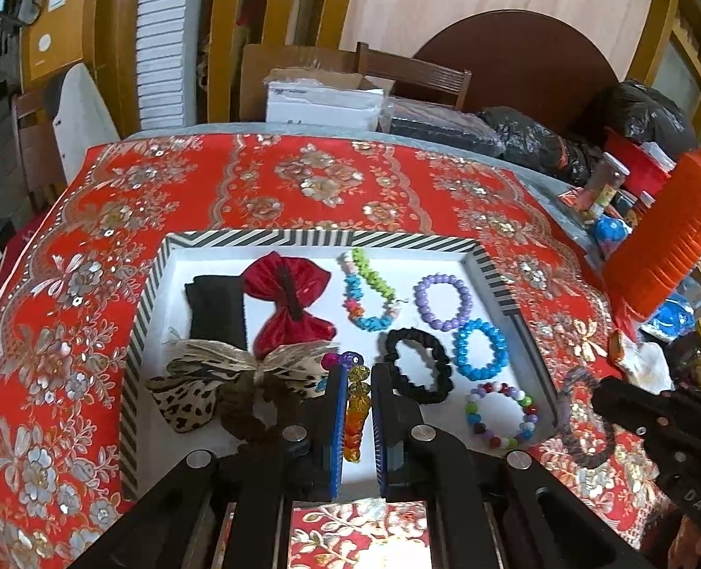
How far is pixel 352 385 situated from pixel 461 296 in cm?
22.8

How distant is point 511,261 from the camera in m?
0.382

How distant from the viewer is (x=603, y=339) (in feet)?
1.052

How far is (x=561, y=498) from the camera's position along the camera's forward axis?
4.4 centimetres

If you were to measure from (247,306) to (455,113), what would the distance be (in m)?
0.815

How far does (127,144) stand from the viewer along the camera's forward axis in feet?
1.327

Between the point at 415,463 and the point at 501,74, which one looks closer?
the point at 415,463

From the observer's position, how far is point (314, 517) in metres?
0.160

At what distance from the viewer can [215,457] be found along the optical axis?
6.5 centimetres

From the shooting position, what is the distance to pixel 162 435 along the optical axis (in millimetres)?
171

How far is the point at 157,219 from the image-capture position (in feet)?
1.034

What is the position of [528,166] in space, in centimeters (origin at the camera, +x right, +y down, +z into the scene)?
(53.4, -36.2, 78.0)

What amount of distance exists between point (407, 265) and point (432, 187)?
0.687 ft

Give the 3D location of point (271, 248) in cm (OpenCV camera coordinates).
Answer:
(-7.6, -3.5, 28.8)

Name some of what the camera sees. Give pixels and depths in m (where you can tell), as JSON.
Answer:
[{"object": "red velvet bow", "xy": [287, 303], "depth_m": 0.249}, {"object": "blue bead bracelet", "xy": [479, 351]}, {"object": "purple bead bracelet", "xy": [444, 300]}, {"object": "multicoloured bead bracelet", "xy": [499, 416]}, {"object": "amber beaded bracelet", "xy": [355, 421]}, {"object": "orange ribbed jug", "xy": [673, 237]}]

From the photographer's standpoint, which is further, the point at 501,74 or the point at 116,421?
the point at 501,74

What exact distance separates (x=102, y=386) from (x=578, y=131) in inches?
68.20
